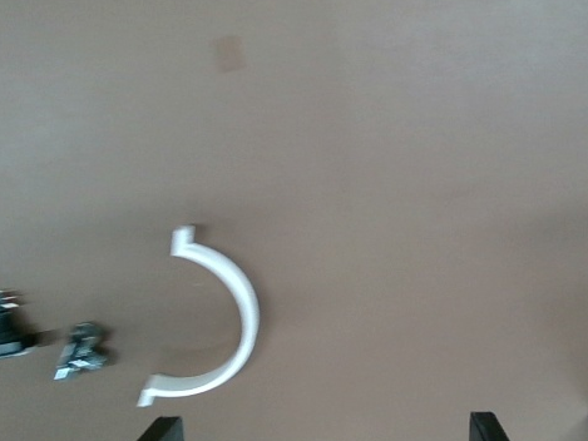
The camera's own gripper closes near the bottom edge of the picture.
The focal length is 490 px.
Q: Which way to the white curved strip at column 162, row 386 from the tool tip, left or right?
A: Left.
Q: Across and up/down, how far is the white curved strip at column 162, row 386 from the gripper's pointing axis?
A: Left: 0.193 metres, down: 0.115 metres.
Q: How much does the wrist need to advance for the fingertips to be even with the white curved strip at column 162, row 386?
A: 0.322 metres.
